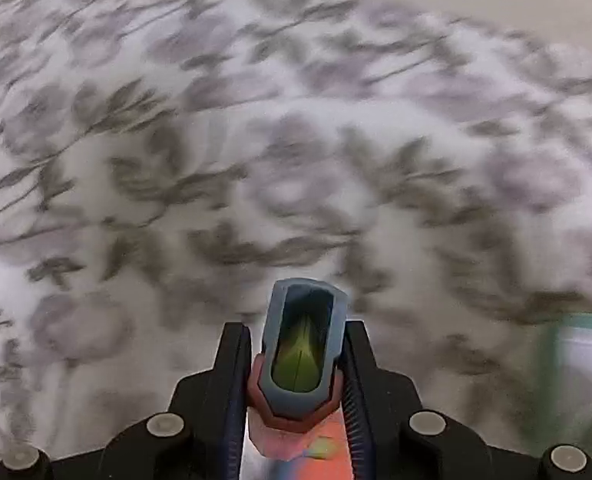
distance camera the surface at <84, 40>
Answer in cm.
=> Estimated at 36cm.
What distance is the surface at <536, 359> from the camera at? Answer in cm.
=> Close to 23cm.
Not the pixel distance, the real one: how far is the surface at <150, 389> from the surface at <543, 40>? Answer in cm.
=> Roughly 39cm in a straight line.
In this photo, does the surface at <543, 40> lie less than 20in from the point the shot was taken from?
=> Yes
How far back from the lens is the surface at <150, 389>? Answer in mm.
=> 230mm.
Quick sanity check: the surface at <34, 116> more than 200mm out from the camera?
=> Yes
